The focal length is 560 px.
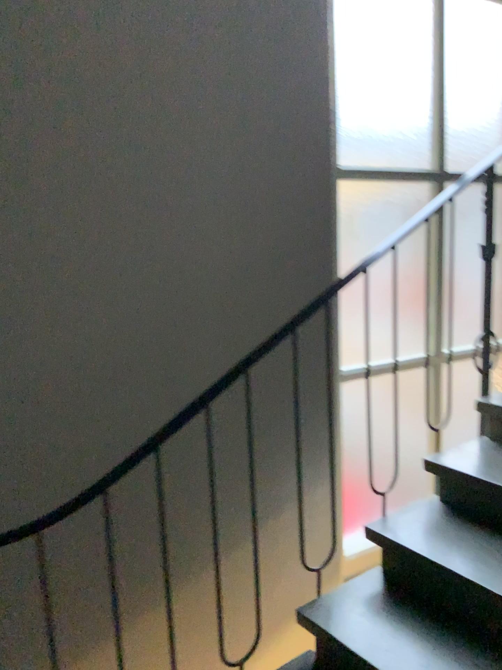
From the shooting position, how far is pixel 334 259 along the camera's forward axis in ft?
7.44

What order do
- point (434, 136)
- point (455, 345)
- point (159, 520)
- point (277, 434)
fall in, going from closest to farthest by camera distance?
point (159, 520), point (277, 434), point (434, 136), point (455, 345)

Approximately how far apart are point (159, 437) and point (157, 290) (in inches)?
17.6

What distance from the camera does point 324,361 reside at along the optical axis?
2119 millimetres

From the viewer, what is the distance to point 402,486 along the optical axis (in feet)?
8.71

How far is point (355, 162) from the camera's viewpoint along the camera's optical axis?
2.42 m

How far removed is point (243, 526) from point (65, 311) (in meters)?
0.95

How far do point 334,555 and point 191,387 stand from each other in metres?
0.91

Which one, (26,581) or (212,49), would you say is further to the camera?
(212,49)

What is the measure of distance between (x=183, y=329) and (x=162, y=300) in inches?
4.7

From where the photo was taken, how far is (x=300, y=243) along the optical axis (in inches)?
79.1

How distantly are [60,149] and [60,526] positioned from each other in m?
1.08

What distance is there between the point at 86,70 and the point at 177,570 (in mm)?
1575

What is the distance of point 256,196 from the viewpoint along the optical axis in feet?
6.20

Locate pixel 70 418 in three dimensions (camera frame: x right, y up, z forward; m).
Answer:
(-0.53, -0.27, 1.64)

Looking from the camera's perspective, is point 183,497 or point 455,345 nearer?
point 183,497

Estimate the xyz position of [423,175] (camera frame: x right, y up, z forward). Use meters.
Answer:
(0.81, 0.71, 2.59)

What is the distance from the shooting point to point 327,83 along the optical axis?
79.5 inches

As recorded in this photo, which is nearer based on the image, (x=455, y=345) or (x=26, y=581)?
(x=26, y=581)

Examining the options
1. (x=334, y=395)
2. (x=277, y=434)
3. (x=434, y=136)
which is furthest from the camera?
(x=434, y=136)

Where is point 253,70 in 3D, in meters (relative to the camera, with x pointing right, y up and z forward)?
(0.01, 0.84, 1.83)

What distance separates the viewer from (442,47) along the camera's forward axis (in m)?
2.54

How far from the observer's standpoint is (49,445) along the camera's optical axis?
1.62m
